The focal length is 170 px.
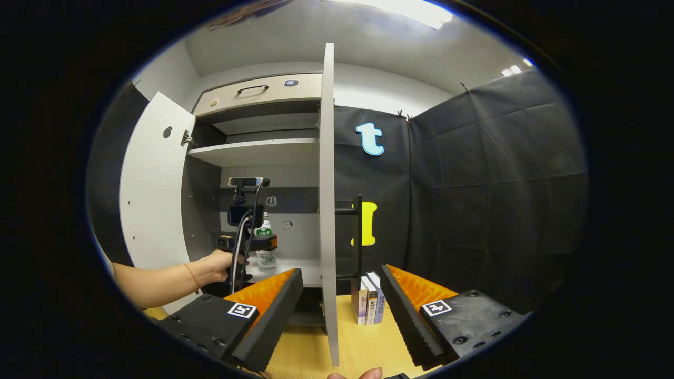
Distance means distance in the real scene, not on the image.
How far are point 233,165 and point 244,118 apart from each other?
0.249m

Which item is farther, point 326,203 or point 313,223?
point 313,223

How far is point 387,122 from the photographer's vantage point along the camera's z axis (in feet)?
3.935

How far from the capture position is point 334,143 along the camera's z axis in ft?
3.409

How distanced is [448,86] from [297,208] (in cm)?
282.7

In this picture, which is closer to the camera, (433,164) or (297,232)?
(297,232)

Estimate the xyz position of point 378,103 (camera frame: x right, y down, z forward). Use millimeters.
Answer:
(354, -891, 1259)

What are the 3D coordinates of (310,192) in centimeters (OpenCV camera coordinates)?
(-12.0, -0.3, 71.6)

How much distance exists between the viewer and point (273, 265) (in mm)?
472

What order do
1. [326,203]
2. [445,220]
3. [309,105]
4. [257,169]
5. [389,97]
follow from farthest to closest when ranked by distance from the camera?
[389,97]
[445,220]
[257,169]
[309,105]
[326,203]

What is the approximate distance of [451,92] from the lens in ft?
5.808

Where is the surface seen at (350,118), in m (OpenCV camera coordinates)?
(0.090, -0.611, 1.104)

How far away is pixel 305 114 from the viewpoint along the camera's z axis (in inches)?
21.15

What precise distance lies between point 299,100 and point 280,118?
0.516 feet

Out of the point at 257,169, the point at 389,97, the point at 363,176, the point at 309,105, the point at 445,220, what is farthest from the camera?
the point at 389,97

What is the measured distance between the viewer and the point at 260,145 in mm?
434

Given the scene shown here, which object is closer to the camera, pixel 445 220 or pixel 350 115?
pixel 445 220

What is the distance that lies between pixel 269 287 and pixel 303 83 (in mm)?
585

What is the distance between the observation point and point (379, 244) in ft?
3.463

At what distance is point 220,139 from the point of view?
0.595 m

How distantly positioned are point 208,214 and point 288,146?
473 mm

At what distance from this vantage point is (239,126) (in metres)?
0.576

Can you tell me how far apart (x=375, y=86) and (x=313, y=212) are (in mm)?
1537
